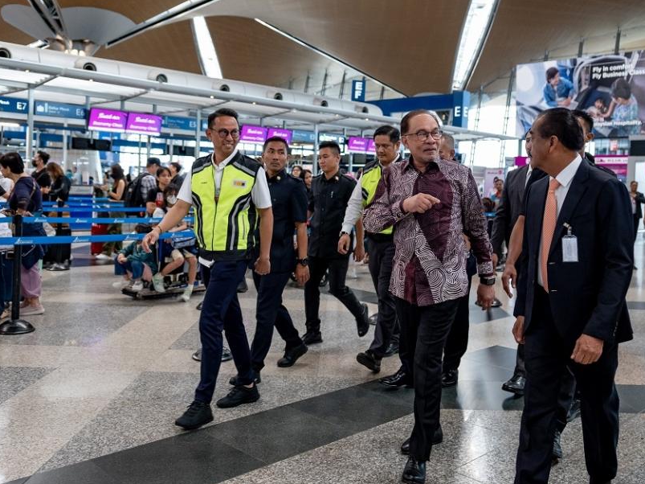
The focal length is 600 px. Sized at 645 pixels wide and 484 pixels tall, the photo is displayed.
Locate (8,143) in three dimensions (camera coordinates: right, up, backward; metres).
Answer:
(-13.61, 4.26, -25.82)

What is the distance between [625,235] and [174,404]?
9.09ft

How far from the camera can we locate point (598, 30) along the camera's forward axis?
102 ft

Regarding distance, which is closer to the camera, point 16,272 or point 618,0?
point 16,272

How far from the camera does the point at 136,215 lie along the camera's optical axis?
36.7 ft

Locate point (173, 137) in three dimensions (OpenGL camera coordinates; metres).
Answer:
(-6.78, 4.78, -27.27)

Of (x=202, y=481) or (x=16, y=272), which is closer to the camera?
(x=202, y=481)

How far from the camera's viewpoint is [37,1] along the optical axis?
1044 inches

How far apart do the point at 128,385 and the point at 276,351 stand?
4.63ft

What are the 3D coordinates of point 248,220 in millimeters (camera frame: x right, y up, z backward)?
(-443, 127, -3587)

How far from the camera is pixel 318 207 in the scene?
5.29 metres

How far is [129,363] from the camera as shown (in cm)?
466

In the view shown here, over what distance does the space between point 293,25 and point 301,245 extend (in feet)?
102

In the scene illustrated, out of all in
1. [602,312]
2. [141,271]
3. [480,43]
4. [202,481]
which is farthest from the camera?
[480,43]

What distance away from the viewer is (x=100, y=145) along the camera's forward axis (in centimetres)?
1830

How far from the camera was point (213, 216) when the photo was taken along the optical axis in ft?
11.4

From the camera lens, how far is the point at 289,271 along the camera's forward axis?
13.9 ft

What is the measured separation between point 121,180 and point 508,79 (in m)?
30.3

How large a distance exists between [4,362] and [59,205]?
7193 millimetres

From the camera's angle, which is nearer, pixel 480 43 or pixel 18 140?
pixel 18 140

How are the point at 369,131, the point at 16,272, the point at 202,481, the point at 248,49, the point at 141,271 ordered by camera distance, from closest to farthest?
the point at 202,481
the point at 16,272
the point at 141,271
the point at 369,131
the point at 248,49

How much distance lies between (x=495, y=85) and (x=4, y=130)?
27907 millimetres

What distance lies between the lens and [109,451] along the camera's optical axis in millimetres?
3027
